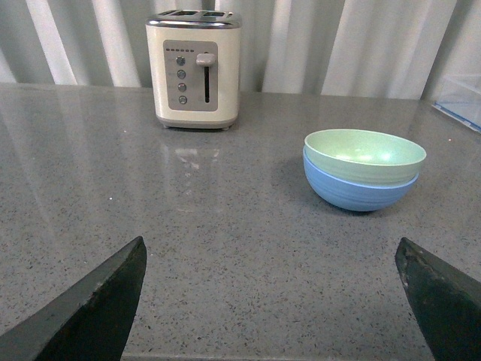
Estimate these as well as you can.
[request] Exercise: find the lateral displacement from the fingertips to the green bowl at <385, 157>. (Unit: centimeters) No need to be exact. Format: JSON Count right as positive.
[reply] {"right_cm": 18}
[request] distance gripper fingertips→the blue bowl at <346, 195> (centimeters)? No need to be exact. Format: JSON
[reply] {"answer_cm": 24}
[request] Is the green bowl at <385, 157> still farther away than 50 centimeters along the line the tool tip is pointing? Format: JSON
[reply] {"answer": false}
